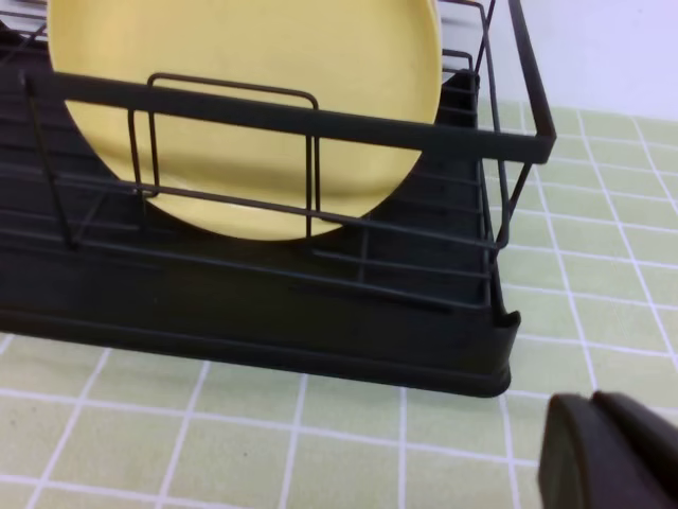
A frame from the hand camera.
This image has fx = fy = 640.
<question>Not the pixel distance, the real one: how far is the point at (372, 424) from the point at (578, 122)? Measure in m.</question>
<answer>0.390</answer>
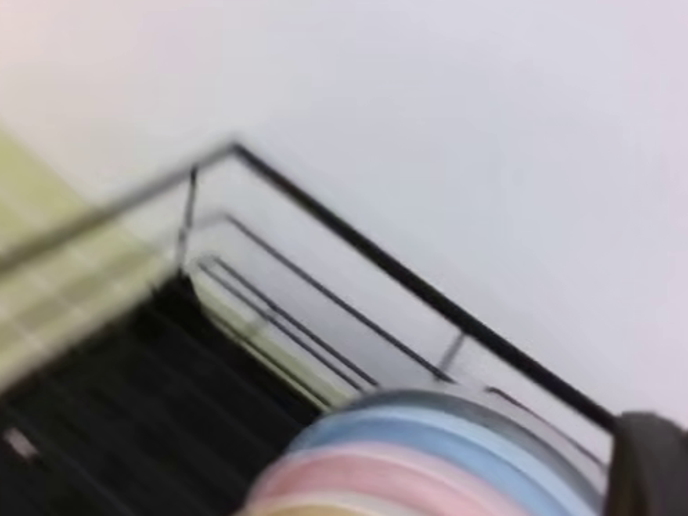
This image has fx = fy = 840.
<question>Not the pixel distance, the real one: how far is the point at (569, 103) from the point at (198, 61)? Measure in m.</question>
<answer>0.212</answer>
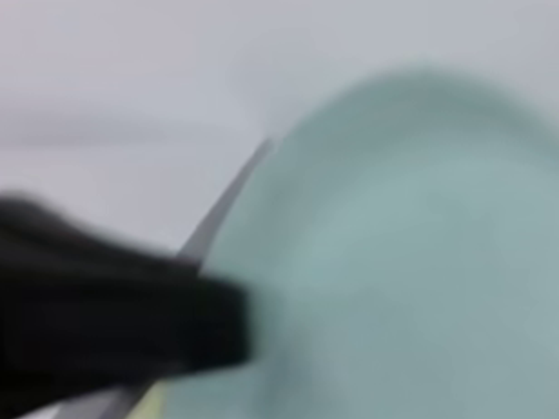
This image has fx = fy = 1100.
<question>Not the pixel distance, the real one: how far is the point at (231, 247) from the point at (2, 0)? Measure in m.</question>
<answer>0.630</answer>
